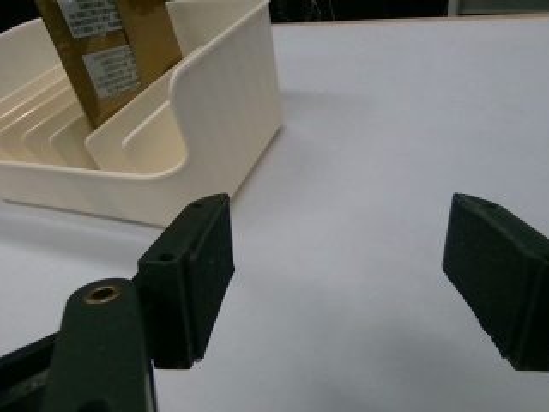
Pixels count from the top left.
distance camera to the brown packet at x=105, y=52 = 23 cm.
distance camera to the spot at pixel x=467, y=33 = 34 cm.
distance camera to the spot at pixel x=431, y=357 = 14 cm.
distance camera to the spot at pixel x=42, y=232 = 27 cm.
